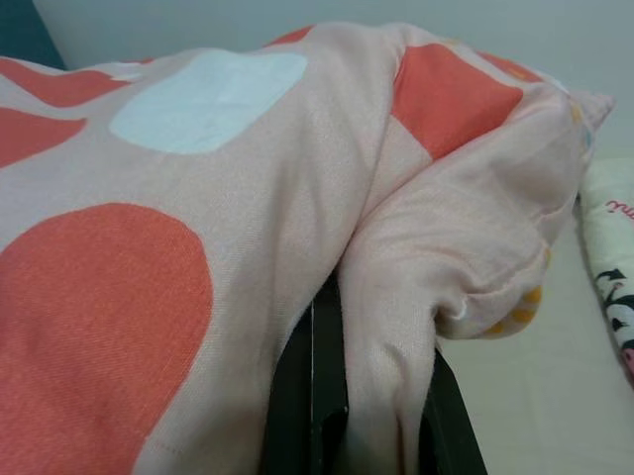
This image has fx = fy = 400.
From the look of it, point (103, 320) is 65 mm from the camera.
From the look of it, point (211, 355) is 64 mm from the camera.
From the look of it, point (198, 142) is 91 mm from the camera.
